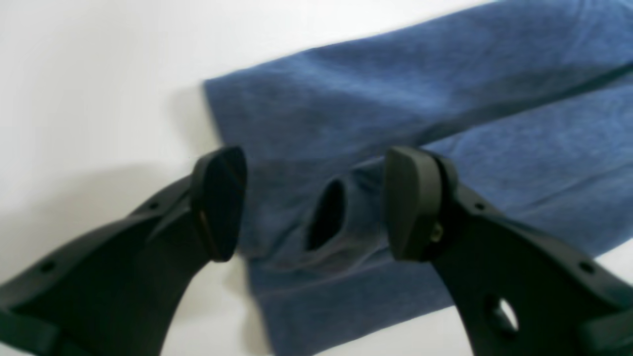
[request] From where this photo was taken, how far away is the surface at [262, 246]?
[reply] Approximately 154 mm
[request] Give me the range from the camera to the surface at [217, 313].
[reply] Approximately 169 mm
[request] Compute the depth of the surface at [281, 329] in camera coordinates.
[reply] Approximately 167 mm
